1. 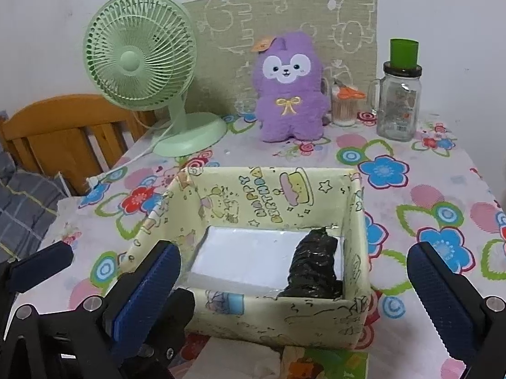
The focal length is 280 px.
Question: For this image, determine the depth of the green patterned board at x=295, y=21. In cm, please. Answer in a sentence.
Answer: The green patterned board at x=295, y=21 sits about 52.9 cm away.

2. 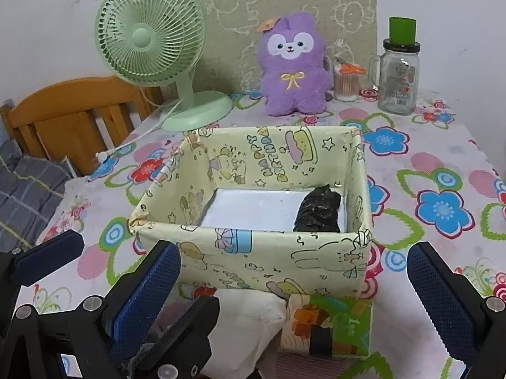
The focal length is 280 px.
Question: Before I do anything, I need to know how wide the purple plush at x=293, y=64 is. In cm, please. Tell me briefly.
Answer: 12.6 cm or so.

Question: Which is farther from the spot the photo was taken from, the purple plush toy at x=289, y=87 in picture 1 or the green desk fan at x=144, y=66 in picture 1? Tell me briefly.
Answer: the purple plush toy

